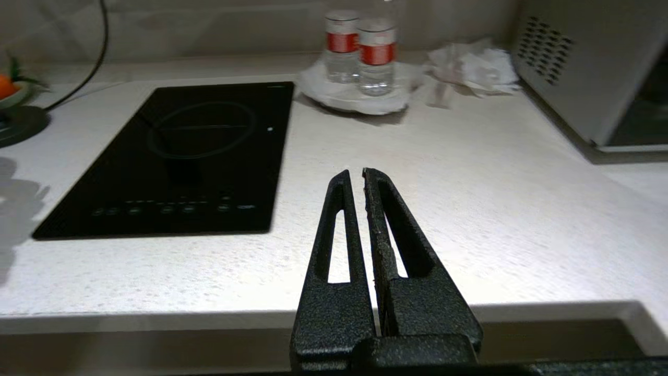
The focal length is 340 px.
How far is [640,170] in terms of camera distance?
1.549 feet

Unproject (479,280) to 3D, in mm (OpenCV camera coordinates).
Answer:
(149, 94, 350)

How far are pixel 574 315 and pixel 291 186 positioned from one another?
35.6 cm

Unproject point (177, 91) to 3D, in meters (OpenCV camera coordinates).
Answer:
(-0.331, -0.205, 0.694)

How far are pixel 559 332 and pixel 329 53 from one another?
0.548m

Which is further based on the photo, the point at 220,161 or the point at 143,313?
the point at 220,161

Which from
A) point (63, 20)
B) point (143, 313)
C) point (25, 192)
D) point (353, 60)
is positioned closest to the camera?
point (143, 313)

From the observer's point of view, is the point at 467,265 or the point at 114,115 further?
the point at 114,115

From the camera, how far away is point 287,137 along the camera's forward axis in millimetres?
560

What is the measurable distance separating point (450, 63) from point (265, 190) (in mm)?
456

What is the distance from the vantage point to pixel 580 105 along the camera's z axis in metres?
0.498

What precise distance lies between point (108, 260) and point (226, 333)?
0.546 ft

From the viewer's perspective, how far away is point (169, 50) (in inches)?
28.72

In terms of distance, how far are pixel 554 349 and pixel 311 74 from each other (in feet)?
1.850

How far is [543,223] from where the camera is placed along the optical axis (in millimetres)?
405

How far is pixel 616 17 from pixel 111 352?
735 millimetres

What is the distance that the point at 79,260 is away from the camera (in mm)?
388

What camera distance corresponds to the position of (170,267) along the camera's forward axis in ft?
1.233

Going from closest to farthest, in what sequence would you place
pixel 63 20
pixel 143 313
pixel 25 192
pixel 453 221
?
pixel 143 313
pixel 453 221
pixel 25 192
pixel 63 20

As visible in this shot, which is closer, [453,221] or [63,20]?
[453,221]

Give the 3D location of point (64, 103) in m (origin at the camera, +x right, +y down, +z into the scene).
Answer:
(-0.561, -0.180, 0.687)

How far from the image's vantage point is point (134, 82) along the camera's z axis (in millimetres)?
743

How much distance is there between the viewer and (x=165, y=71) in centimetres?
74.6
